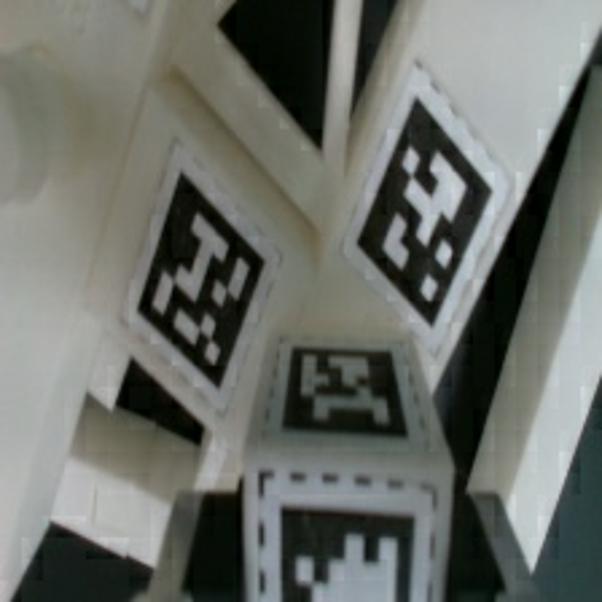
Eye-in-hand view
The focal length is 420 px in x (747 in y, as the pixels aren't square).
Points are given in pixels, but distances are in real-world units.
As the crow flies, the spot at pixel <259, 272> to the spot at pixel <581, 358> is 14.2 cm.
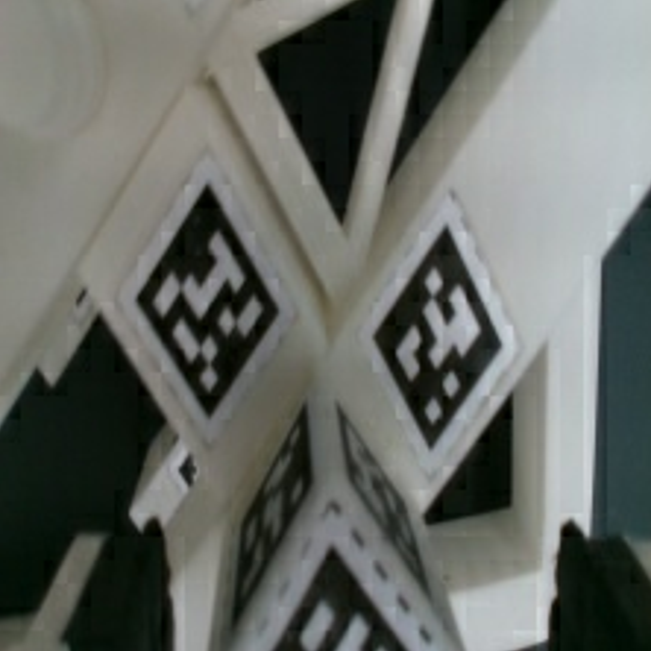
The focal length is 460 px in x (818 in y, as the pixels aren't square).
As the crow flies, the spot at pixel <326, 324> to the spot at pixel <347, 435> is 1.9 cm.
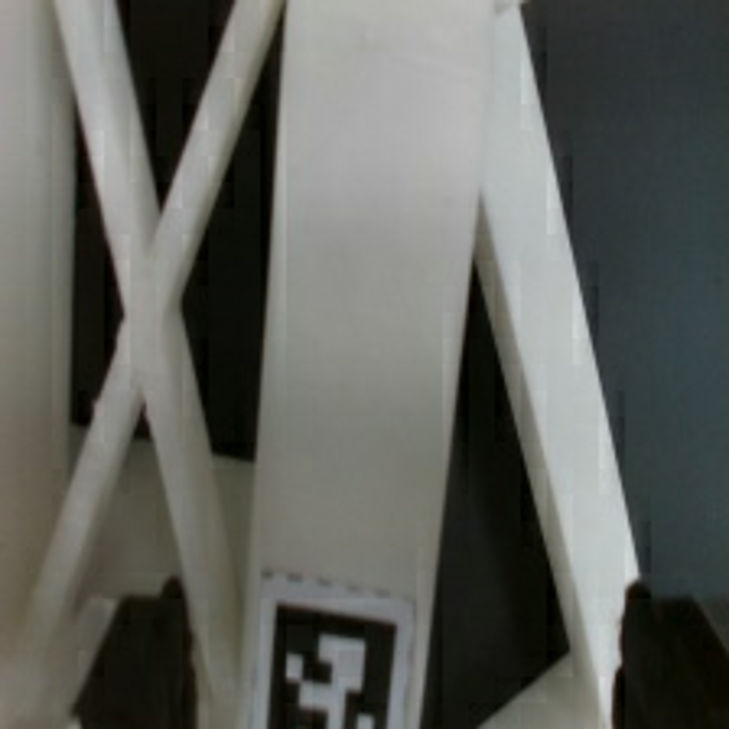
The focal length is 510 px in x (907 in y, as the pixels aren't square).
As the crow flies, the spot at pixel <252, 229> to the spot at pixel <343, 470> is 10.2 cm.
